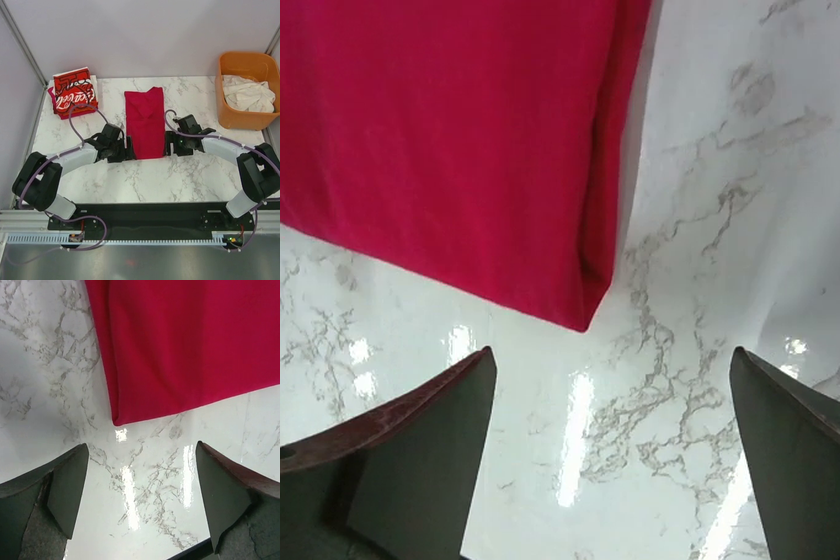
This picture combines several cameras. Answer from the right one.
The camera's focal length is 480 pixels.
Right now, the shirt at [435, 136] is 9.7 cm from the gripper tips.
